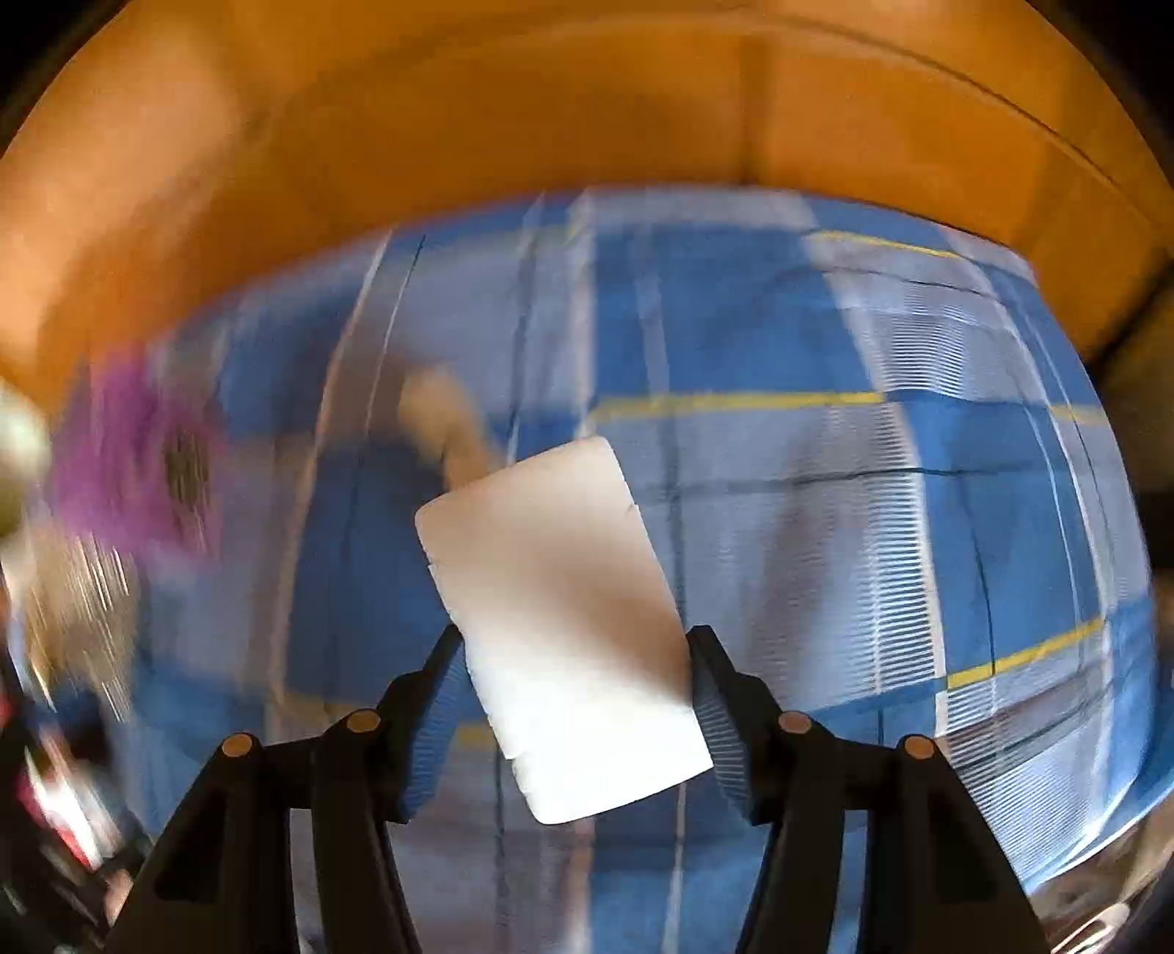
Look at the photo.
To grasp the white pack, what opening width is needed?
I'd estimate 56 mm.

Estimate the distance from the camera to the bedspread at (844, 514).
205 mm, roughly.

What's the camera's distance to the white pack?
Maybe 115 mm.

